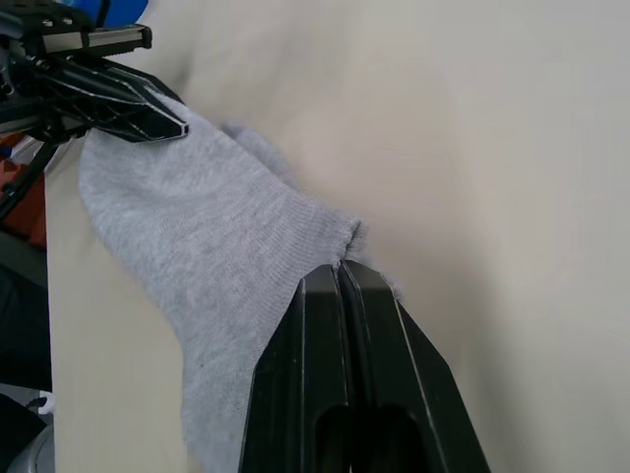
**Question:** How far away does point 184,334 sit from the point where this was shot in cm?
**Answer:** About 13.4 cm.

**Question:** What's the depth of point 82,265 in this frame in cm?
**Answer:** About 23.6 cm.

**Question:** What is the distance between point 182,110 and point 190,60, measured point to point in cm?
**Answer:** About 14.2 cm.

